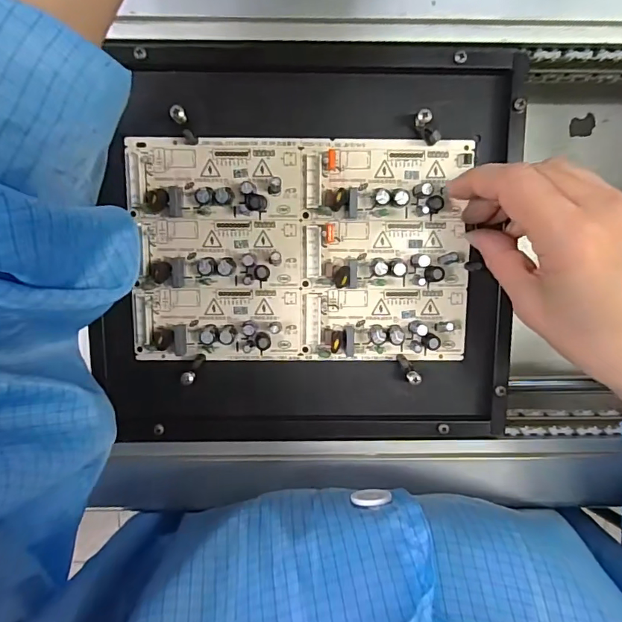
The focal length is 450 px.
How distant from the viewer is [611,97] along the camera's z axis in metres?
0.335

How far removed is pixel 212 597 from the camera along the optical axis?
0.626 feet

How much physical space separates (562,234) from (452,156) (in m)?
0.107

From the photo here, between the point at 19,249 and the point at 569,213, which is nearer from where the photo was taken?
the point at 19,249

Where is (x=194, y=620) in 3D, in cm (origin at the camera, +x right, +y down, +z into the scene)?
(-4.7, 12.5, 18.2)

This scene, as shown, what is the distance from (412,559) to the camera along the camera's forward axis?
19.0 cm

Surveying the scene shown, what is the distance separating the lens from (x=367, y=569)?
18.6 cm

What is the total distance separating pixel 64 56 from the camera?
134 mm

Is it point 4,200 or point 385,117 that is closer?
point 4,200

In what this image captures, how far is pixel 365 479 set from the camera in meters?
0.308

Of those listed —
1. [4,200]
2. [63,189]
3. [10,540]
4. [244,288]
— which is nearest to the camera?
[4,200]

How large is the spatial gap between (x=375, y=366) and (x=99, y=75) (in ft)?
0.725

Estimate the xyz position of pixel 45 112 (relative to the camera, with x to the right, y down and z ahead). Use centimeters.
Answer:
(-7.8, -5.8, 13.3)

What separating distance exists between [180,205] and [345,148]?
0.349 feet

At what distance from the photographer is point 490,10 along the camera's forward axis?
25.4cm

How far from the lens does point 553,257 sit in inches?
7.81

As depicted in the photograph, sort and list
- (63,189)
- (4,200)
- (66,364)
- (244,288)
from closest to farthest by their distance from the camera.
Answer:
(4,200) < (63,189) < (66,364) < (244,288)

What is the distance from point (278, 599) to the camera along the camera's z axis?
7.16 inches

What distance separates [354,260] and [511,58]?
0.145 m

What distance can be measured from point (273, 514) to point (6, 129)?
0.628 ft

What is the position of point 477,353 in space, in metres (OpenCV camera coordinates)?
(0.108, 0.028, 0.293)

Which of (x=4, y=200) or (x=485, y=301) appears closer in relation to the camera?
(x=4, y=200)

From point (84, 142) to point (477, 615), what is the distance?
22.5 centimetres
